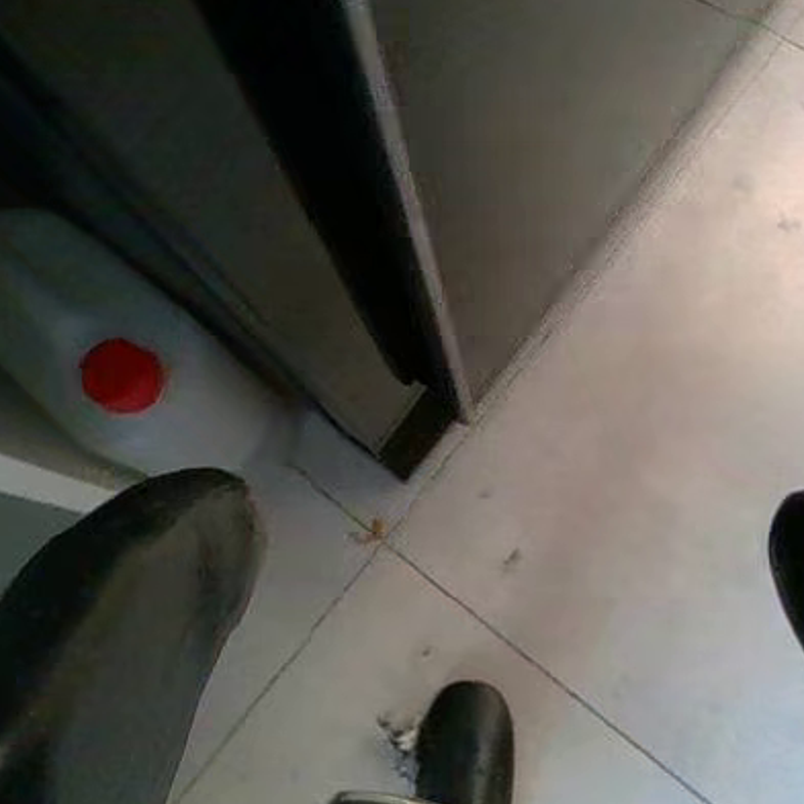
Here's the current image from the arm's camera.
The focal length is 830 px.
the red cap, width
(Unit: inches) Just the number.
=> 1.9
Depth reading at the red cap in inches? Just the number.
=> 19.1
